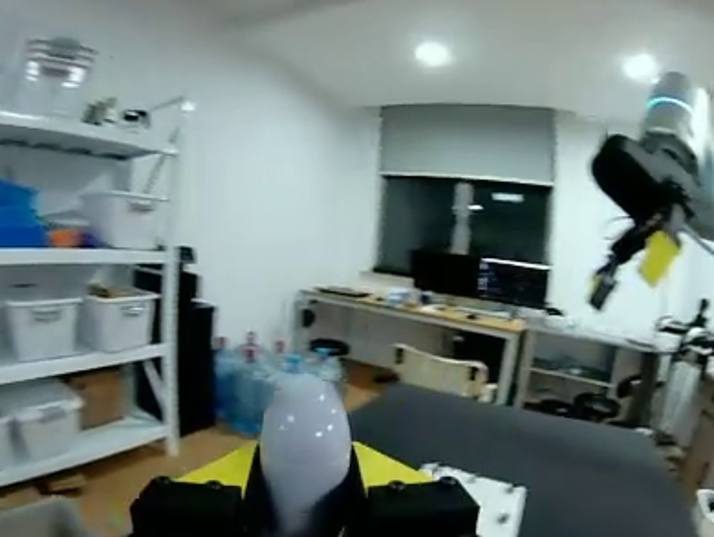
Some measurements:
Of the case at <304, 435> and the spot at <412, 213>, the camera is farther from the spot at <412, 213>.
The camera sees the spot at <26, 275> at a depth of one hundred twenty-nine centimetres.
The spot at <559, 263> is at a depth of two hundred seventy-seven centimetres.
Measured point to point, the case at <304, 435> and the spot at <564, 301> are three hundred twelve centimetres apart.
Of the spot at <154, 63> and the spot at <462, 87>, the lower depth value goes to the spot at <154, 63>.
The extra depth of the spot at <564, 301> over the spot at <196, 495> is two hundred sixty-five centimetres.
